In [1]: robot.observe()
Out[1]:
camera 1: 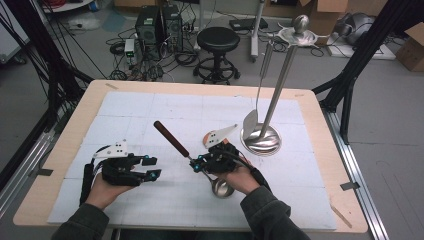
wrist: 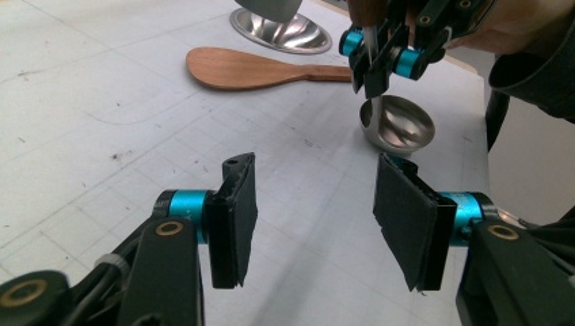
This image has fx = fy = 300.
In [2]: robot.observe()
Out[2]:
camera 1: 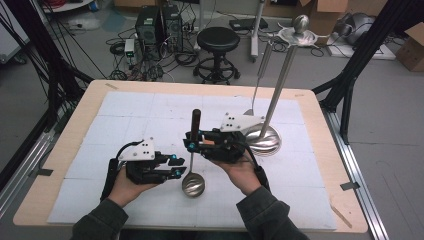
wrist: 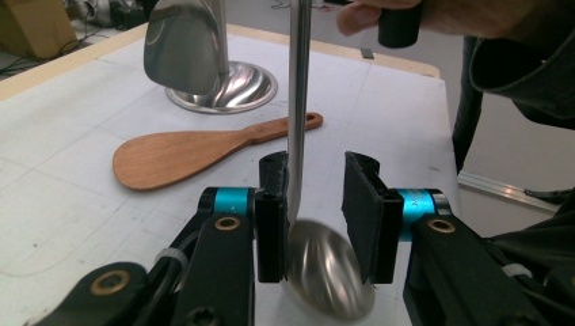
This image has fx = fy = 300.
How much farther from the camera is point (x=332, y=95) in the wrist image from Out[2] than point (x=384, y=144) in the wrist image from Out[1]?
140 mm
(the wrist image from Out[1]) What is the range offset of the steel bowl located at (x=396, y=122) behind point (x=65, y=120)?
69 mm
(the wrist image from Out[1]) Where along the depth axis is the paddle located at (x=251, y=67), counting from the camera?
311 mm
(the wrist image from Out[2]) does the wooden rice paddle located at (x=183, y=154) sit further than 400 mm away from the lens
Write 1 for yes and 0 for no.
0
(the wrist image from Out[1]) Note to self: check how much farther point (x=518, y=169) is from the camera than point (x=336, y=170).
1162 mm
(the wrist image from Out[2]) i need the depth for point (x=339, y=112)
379 mm
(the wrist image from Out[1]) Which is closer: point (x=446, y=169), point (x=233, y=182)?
Point (x=233, y=182)
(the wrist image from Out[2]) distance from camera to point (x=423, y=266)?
67 mm
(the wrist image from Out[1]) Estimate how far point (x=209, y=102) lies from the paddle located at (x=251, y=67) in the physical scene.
75 mm
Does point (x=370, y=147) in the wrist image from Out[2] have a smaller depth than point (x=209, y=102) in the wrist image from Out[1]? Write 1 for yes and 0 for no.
0
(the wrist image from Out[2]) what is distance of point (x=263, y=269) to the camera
82 mm
